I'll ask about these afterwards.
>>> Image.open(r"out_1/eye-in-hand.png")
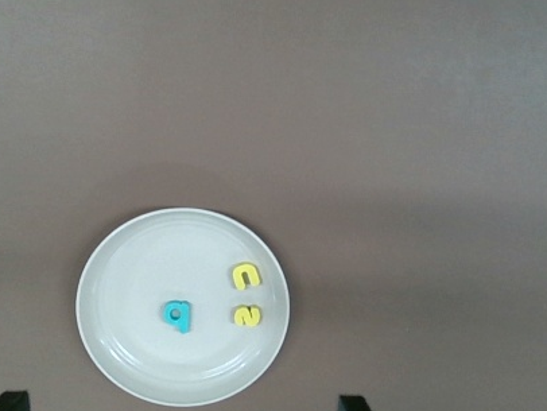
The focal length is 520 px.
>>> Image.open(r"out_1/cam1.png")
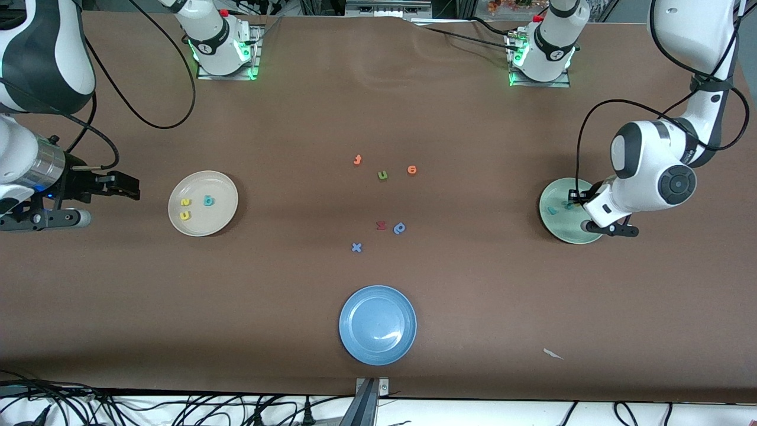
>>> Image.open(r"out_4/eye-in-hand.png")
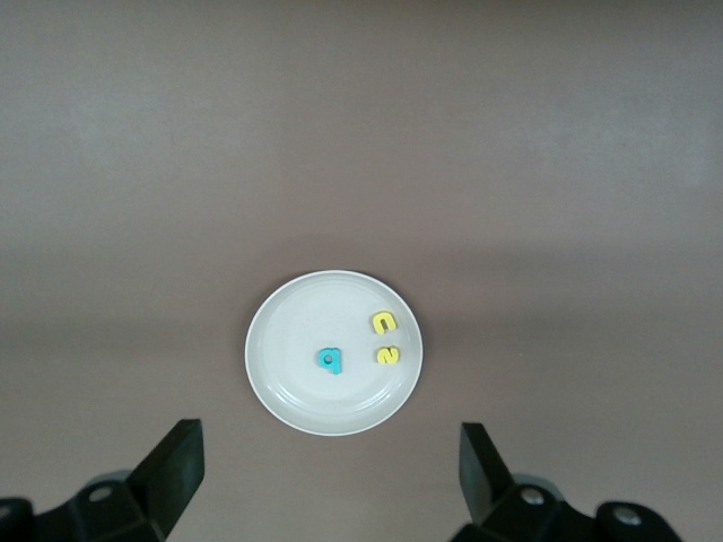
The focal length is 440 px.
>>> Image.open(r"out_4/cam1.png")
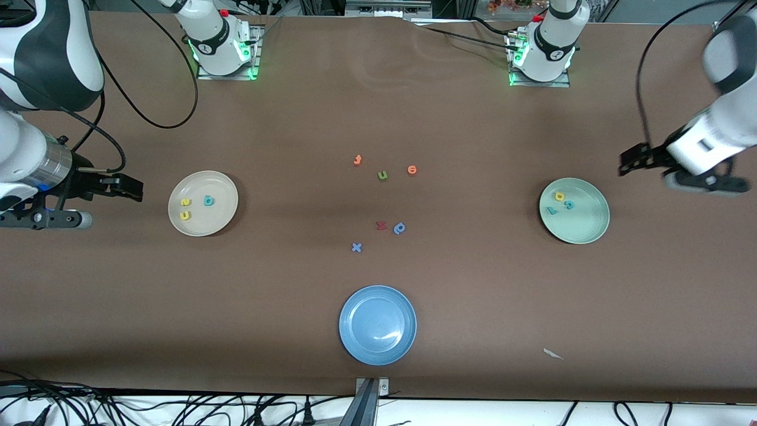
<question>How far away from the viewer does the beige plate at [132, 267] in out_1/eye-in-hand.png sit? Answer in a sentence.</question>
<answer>The beige plate at [132, 267] in out_1/eye-in-hand.png appears at a camera distance of 19.1 in.</answer>
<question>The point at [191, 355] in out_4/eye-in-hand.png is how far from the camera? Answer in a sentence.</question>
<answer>Measured from the camera, the point at [191, 355] in out_4/eye-in-hand.png is 19.9 in away.</answer>
